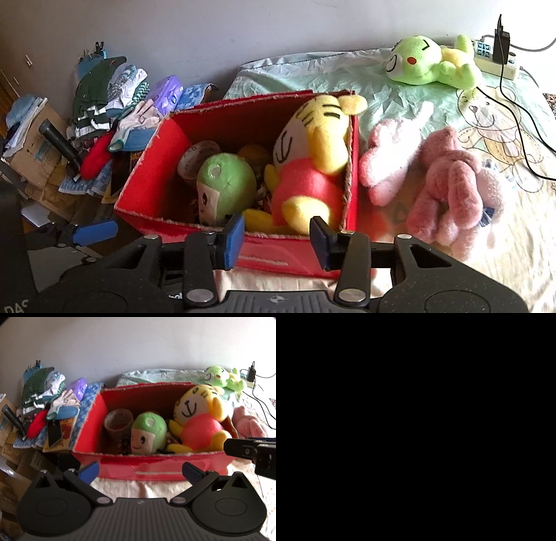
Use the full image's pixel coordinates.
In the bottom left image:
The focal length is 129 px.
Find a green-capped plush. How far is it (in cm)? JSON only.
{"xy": [148, 432], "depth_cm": 23.5}
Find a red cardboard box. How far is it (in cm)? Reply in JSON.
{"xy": [148, 468], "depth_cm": 21.4}
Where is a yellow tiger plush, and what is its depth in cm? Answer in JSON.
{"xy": [198, 419], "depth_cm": 22.5}
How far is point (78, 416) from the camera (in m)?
0.48
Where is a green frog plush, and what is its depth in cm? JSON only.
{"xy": [222, 376], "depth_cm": 39.8}
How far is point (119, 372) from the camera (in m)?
0.65
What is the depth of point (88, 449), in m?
0.26
